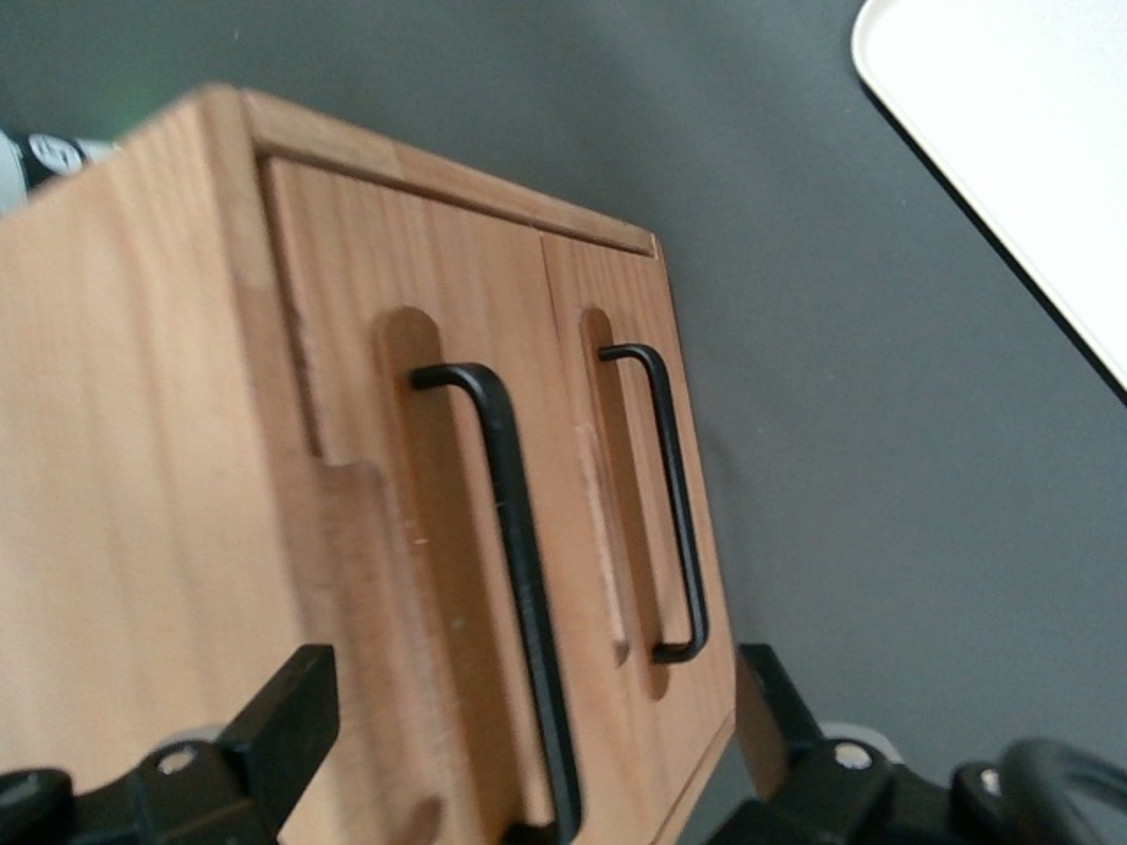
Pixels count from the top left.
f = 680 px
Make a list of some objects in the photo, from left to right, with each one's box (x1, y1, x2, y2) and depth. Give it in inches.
wooden cabinet: [0, 88, 734, 845]; 7.4 in
white tray: [852, 0, 1127, 389]; 14.1 in

